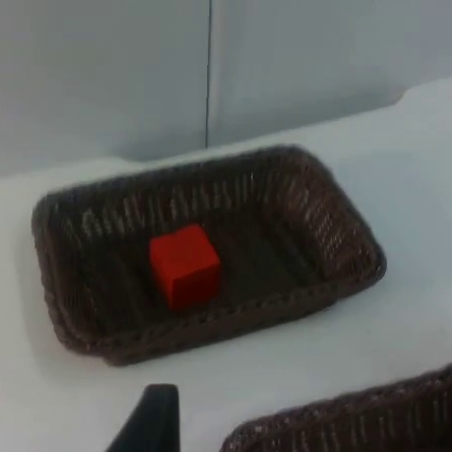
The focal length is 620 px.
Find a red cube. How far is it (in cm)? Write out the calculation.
Location: (185, 261)
Edge pixels: (174, 232), (199, 302)
Size in the image = sqrt((199 - 174)^2 + (302 - 232)^2) = 74 px
Real size: about 6.8 cm
Depth = focal length * real size / size in the image = 620 * 6.8 / 74 = 57.0 cm
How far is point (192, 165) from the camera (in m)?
0.625
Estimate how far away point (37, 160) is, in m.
0.715
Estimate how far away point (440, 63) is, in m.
0.836
